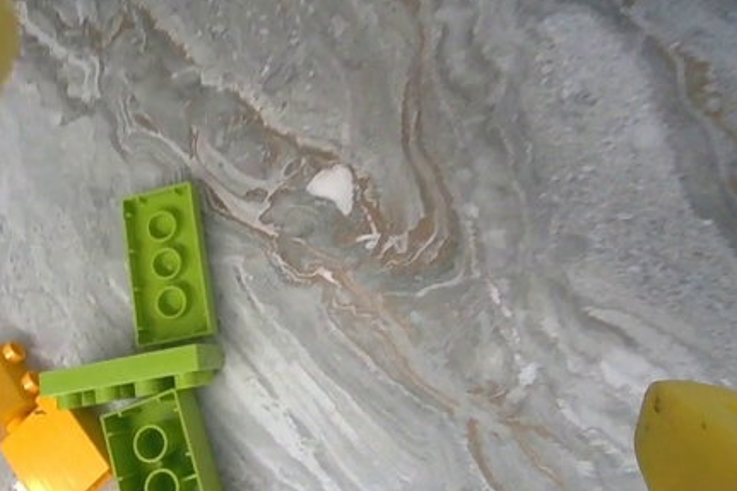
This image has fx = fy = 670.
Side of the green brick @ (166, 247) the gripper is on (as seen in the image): right
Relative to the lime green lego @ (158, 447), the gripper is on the right.
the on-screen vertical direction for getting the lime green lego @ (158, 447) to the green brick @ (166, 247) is up
